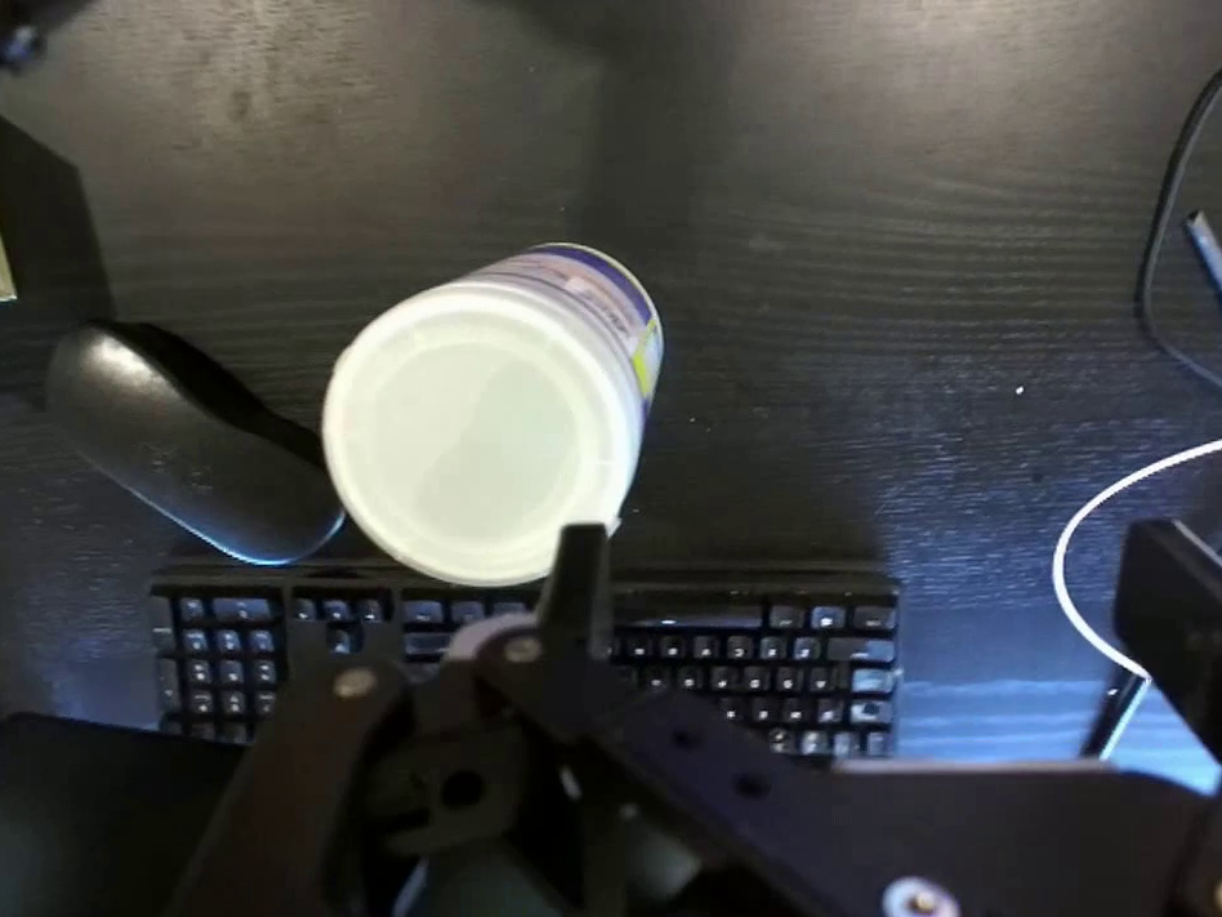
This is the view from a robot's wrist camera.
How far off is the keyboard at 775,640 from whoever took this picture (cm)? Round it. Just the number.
55
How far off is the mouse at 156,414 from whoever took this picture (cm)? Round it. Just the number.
50
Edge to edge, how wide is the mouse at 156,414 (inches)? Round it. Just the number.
3
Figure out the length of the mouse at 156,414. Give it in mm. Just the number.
171
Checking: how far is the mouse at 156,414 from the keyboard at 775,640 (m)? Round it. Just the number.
0.36
